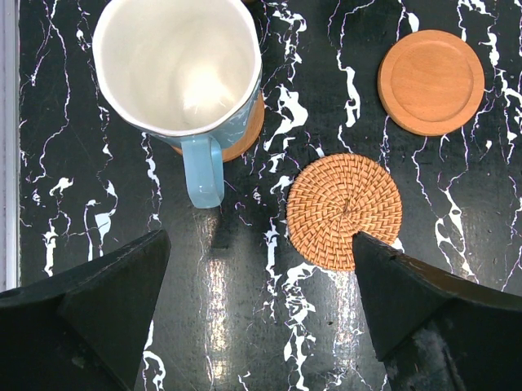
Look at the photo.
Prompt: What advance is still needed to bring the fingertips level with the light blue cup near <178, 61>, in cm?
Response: The fingertips would come level with the light blue cup near <178, 61> after a forward move of 14.1 centimetres.

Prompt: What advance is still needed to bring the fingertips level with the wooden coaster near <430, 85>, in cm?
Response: The fingertips would come level with the wooden coaster near <430, 85> after a forward move of 16.6 centimetres.

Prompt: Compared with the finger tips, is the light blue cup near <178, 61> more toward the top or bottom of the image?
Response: The light blue cup near <178, 61> is nearer the top of the image than the finger tips.

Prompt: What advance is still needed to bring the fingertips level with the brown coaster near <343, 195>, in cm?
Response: The fingertips would come level with the brown coaster near <343, 195> after a forward move of 9.2 centimetres.

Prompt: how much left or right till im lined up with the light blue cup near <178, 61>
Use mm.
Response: Laterally, the light blue cup near <178, 61> lies away from the gripper tips by 60 millimetres left.

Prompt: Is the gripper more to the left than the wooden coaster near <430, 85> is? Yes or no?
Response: Yes

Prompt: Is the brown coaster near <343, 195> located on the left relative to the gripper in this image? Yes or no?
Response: No

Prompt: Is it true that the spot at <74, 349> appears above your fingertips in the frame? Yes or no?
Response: No.

